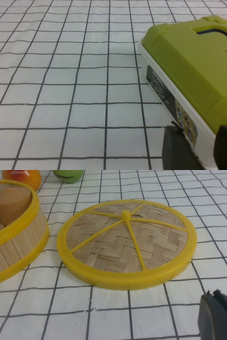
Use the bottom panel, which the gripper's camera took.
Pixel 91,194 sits 50.5 centimetres from the camera.
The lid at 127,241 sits 30.6 centimetres from the camera.
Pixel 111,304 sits 26.6 centimetres from the camera.
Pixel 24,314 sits 26.8 centimetres from the camera.
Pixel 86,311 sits 26.3 centimetres from the camera.
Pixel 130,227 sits 32.3 centimetres from the camera.
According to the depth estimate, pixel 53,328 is 24.9 centimetres from the camera.
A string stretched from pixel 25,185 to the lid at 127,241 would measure 22.1 centimetres.
